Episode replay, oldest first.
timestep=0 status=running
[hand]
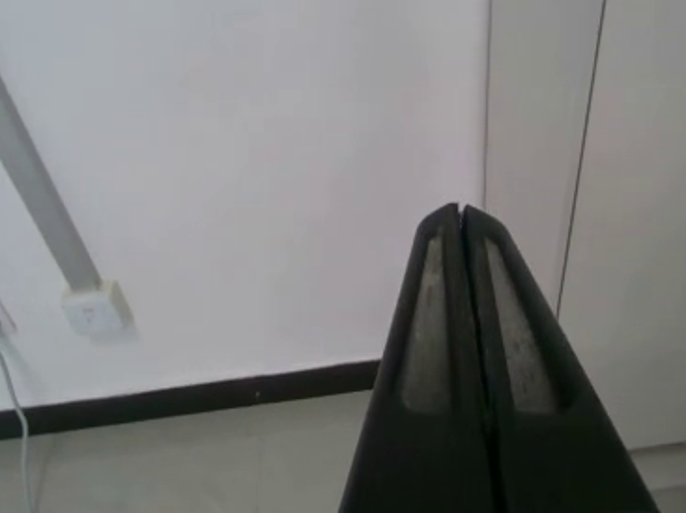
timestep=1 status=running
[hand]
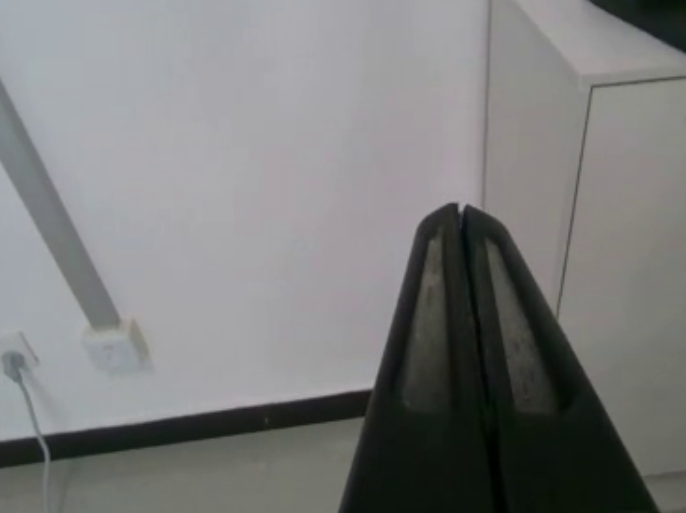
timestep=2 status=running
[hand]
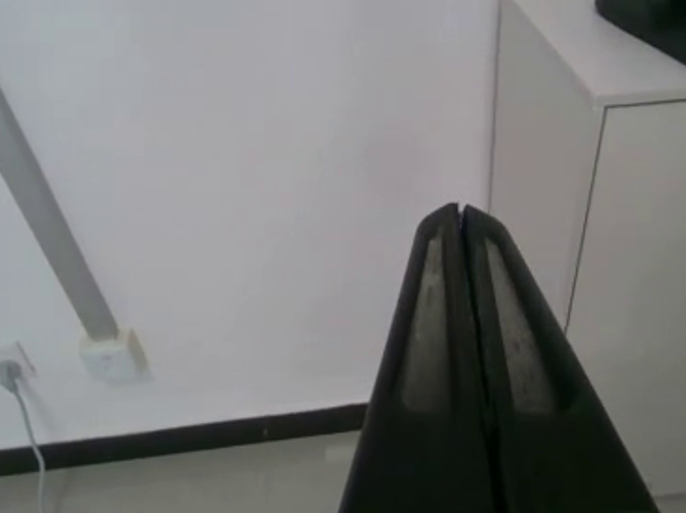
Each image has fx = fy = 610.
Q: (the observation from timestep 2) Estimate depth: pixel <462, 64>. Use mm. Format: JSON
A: {"estimate_mm": 628}
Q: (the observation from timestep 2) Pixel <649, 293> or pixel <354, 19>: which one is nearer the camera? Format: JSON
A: {"estimate": "pixel <649, 293>"}
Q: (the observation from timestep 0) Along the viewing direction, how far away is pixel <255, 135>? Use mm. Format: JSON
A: {"estimate_mm": 689}
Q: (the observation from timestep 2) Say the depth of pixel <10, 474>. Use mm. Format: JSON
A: {"estimate_mm": 999}
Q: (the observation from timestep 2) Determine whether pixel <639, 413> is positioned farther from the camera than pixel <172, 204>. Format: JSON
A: {"estimate": false}
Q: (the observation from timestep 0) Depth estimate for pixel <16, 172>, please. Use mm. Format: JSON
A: {"estimate_mm": 686}
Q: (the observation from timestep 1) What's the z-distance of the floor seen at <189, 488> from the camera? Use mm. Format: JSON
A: {"estimate_mm": 954}
